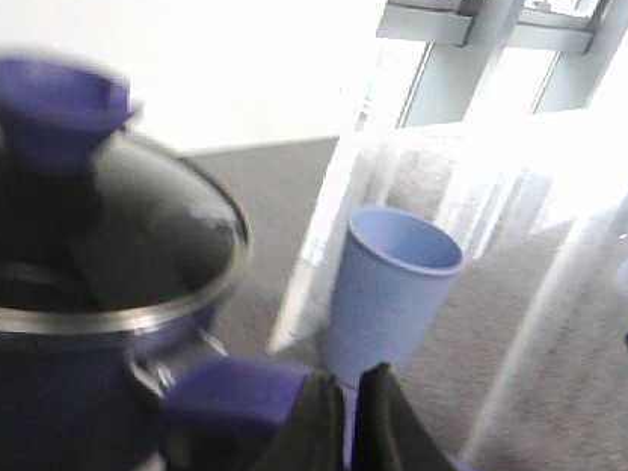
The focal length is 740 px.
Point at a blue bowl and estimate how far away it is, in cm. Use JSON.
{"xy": [24, 94], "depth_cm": 28.2}
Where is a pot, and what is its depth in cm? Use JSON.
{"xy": [38, 270], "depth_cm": 25.7}
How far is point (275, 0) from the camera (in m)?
0.721
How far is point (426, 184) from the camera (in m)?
0.875
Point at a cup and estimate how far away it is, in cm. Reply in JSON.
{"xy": [400, 266], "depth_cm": 44.8}
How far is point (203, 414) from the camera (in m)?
0.241
